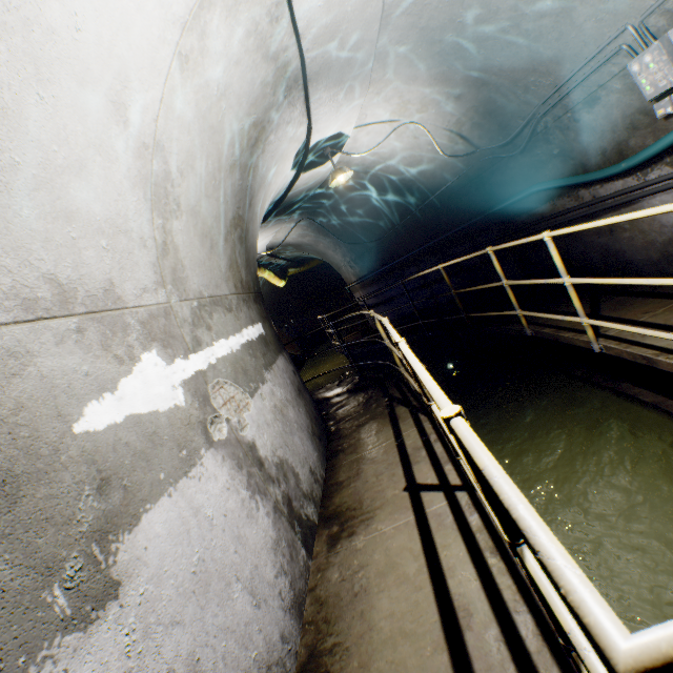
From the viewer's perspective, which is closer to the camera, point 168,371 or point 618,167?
point 168,371

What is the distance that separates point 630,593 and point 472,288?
3.91 meters

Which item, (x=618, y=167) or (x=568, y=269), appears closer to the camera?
(x=618, y=167)

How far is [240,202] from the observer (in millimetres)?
3887

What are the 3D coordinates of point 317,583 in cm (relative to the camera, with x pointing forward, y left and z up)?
(242, 14, -177)

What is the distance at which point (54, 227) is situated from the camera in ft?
4.95

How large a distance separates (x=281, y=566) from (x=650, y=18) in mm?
5042

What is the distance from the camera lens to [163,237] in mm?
2381

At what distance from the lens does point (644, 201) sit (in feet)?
12.2

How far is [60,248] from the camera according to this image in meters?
1.54

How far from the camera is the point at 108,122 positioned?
179 centimetres

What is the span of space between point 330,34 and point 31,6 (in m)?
2.48

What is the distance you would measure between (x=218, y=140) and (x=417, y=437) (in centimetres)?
341

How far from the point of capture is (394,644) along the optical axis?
5.80 feet

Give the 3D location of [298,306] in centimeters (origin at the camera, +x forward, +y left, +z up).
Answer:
(2042, 233, 182)

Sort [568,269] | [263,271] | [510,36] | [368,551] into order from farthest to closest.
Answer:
1. [263,271]
2. [568,269]
3. [510,36]
4. [368,551]

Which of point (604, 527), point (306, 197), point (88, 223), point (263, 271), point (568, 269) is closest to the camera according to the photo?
point (88, 223)

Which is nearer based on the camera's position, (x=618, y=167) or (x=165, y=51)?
(x=165, y=51)

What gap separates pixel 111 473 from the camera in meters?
1.44

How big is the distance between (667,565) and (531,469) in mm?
1383

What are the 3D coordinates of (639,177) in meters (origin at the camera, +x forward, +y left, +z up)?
(3.63, -3.27, 1.72)

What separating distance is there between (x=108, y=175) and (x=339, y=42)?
2613 mm

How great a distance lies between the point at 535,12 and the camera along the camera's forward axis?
3160 mm
